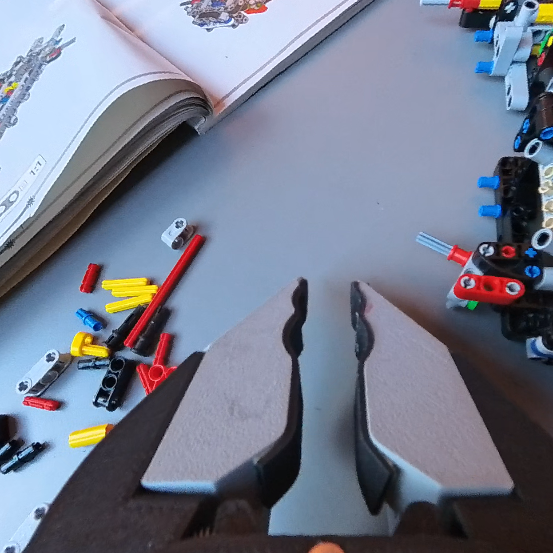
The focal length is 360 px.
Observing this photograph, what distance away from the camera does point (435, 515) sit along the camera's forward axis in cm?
5.1

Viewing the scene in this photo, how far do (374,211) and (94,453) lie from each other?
0.152m

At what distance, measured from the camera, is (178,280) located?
0.613ft

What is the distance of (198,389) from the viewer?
0.085m

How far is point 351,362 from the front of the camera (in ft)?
0.491

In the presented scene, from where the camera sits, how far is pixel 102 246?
0.209 metres

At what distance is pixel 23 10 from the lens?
0.914 ft

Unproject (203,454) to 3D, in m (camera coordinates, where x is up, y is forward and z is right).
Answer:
(-0.035, 0.068, -0.014)

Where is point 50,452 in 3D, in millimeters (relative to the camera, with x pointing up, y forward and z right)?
(-79, 166, -97)

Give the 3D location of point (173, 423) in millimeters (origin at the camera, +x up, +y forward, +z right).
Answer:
(-32, 76, -21)

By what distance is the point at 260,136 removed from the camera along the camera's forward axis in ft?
0.711

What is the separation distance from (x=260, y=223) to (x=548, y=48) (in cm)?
15.4

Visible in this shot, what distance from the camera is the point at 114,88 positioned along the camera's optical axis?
193 mm

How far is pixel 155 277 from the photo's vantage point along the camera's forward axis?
193 millimetres
